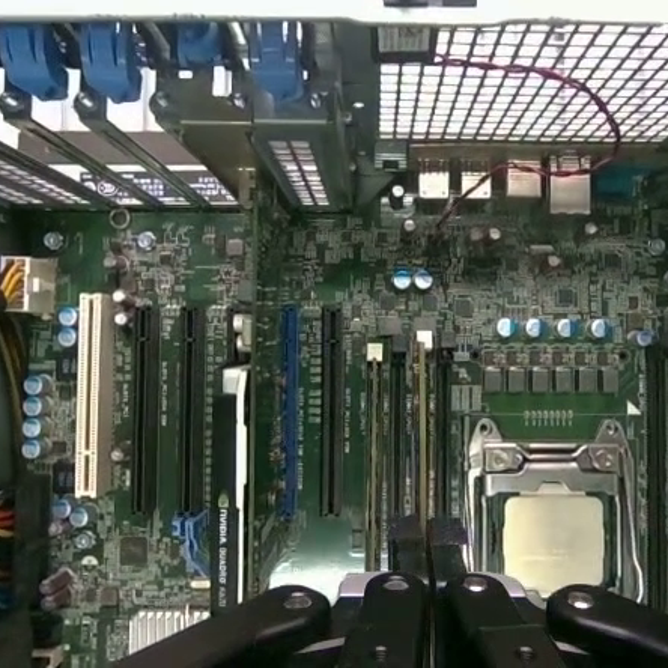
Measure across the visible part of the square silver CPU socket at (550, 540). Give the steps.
Actual size ≈ 4.4 cm
Opposite edges: (503, 540), (605, 540)
Apparent size = 605 - 503 = 102 px
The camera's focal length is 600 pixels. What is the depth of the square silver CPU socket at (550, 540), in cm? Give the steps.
Distance = focal length * actual size / apparent size = 600 * 4.4 / 102 = 25.9 cm
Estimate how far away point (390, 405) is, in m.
0.262
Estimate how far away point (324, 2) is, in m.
0.117
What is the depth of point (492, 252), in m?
0.268
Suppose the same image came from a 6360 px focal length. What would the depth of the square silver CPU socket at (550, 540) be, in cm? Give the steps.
Distance = focal length * actual size / apparent size = 6360 * 4.4 / 102 = 274.4 cm
